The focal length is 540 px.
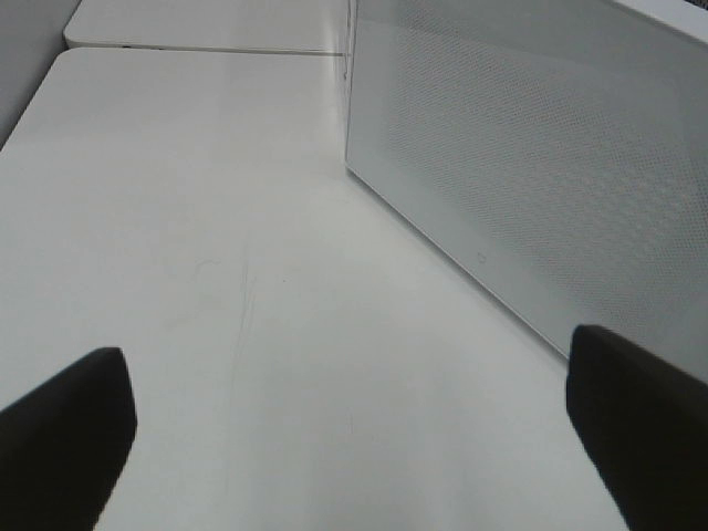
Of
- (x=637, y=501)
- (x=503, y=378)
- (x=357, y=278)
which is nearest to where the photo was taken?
(x=637, y=501)

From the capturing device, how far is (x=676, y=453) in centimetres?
8.7

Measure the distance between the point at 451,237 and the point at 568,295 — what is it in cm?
11.0

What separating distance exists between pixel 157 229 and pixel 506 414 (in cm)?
32.5

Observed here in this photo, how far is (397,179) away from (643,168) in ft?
0.721

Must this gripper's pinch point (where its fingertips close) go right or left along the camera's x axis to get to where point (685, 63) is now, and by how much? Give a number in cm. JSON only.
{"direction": "right", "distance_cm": 15.2}

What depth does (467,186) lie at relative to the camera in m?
0.410

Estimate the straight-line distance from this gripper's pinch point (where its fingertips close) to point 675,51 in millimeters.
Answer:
232

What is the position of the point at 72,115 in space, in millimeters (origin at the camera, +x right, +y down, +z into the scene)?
(-297, -134, 586)

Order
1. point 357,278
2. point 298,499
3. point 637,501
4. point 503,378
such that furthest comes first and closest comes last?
point 357,278
point 503,378
point 298,499
point 637,501

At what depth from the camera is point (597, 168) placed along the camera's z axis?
0.314m

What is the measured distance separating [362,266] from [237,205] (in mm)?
134

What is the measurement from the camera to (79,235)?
0.474 meters

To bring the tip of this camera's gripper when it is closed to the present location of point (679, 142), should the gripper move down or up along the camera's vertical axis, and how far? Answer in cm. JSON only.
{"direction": "up", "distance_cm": 8.0}

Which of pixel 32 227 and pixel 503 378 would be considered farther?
pixel 32 227

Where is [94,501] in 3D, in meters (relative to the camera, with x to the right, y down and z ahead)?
(-0.049, 0.049, 0.104)

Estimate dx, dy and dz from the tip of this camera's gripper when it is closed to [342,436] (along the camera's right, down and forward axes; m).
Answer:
(-0.006, 0.100, 0.248)

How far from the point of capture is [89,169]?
53.0 cm

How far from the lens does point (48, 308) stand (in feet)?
1.387

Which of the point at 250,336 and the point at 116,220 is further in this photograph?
the point at 116,220

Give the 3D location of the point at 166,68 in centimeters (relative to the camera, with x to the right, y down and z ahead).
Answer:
(-22.1, -20.7, 65.7)

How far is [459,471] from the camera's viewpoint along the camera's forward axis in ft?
1.175

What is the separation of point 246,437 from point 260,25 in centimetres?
56.7

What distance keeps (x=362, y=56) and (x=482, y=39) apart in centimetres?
12.8

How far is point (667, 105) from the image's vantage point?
267 millimetres

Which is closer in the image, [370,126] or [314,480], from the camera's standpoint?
[314,480]

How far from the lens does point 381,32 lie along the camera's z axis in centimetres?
40.9
